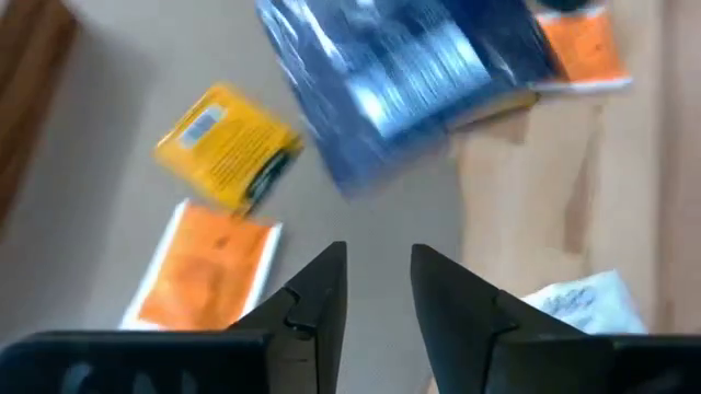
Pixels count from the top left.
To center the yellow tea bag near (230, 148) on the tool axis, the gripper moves 0.085m left and 0.012m up.
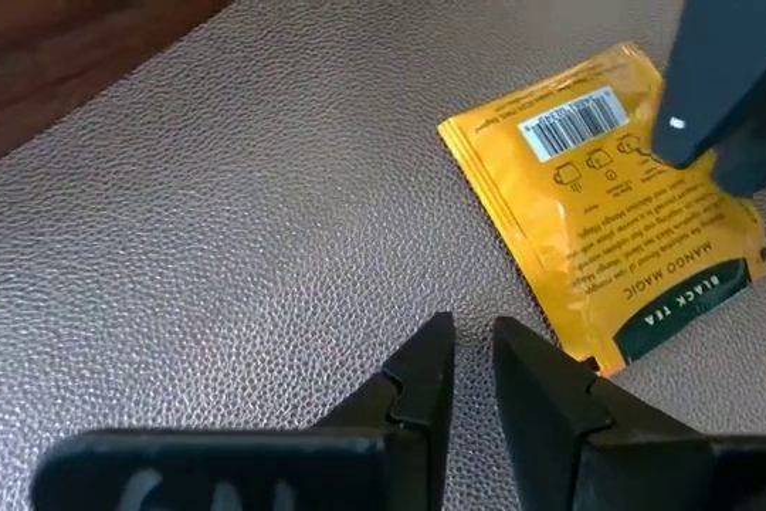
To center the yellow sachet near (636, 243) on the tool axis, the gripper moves 0.037m right and 0.022m up.
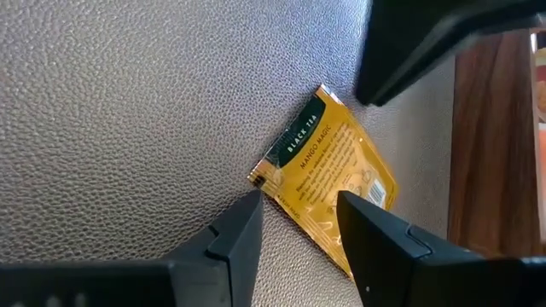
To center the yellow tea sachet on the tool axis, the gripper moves 0.009m right and 0.009m up.
